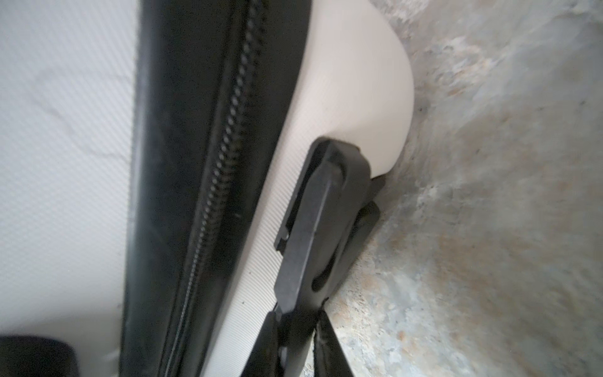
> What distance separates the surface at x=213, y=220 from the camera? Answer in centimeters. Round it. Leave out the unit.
7
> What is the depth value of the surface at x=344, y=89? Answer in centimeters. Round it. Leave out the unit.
7
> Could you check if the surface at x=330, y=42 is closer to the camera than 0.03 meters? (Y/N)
N
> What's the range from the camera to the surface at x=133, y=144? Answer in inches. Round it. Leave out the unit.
2
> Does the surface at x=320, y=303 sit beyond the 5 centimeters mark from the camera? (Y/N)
Y
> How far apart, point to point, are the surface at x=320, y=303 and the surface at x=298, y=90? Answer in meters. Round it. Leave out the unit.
0.07
